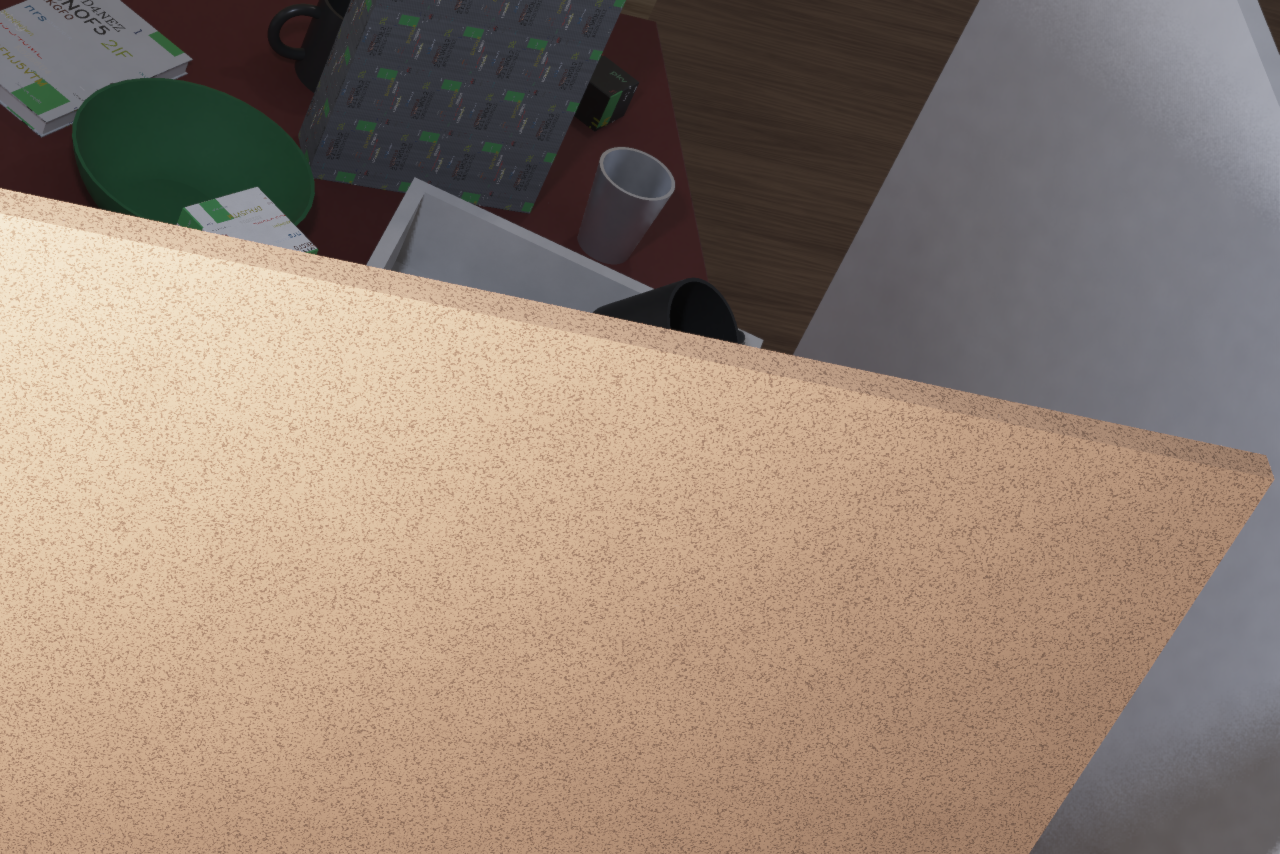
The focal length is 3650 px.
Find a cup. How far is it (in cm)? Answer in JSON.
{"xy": [623, 203], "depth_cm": 293.3}
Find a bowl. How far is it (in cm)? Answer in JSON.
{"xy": [183, 150], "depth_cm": 286.0}
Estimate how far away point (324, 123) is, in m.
2.892
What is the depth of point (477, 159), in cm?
294.1
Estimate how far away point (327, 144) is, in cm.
290.0
